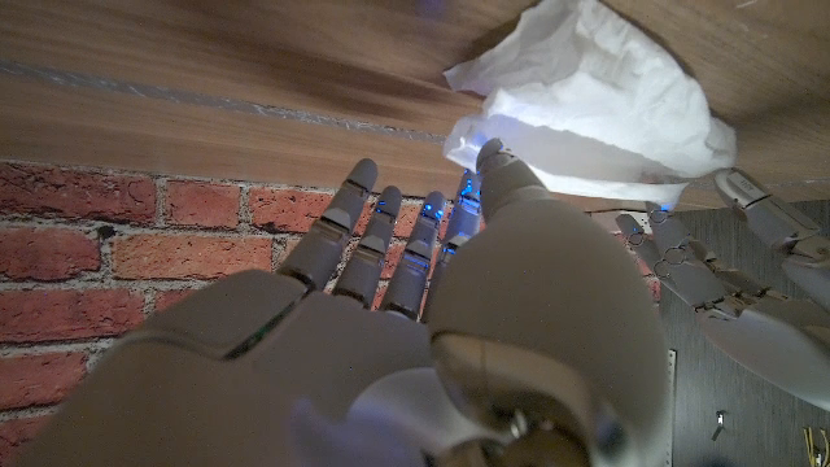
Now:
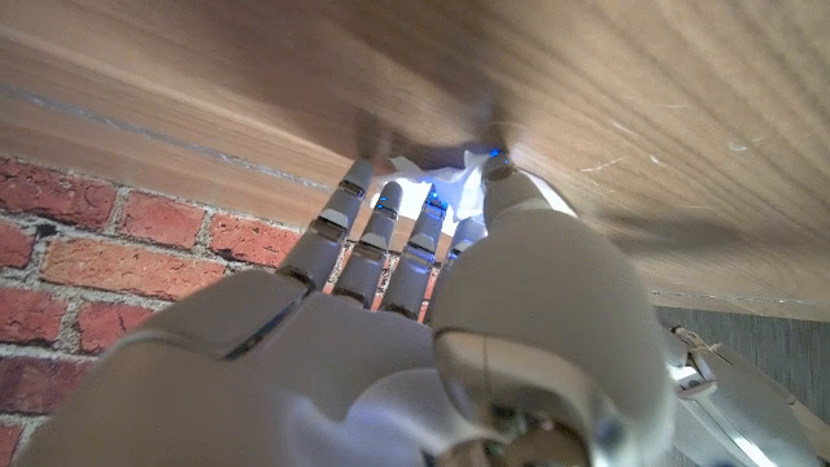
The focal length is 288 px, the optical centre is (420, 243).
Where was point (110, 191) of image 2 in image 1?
[150, 184]
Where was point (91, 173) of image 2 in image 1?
[128, 168]
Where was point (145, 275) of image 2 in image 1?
[202, 260]
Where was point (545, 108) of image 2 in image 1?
out of view
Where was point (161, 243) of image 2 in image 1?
[208, 227]
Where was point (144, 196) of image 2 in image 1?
[181, 183]
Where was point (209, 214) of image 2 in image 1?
[245, 190]
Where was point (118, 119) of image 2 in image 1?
[142, 86]
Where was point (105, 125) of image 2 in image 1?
[130, 98]
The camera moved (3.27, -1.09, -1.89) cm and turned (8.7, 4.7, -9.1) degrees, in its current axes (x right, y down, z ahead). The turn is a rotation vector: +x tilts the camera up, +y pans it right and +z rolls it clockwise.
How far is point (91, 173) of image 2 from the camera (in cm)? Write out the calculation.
Match in image 1: (128, 168)
Lens distortion: small
With the camera's turn undone = (128, 168) rotated by (-8.7, -4.7, 9.1) degrees = (103, 160)
Disparity in y = 160 - 173 = -13 px
Pixels from centre = 160 - 243 = -83 px
Depth = (focal length * move down - pixels from centre * move ahead) / disparity = (288 * (-1.09) - (-83) * (-1.89)) / (-13) = (-313.92 - 156.87) / (-13) = -470.79 / (-13) = 36.2 cm
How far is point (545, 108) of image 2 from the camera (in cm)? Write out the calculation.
Match in image 1: out of view, so can't triangulate
Estimated depth: about 10.3 cm
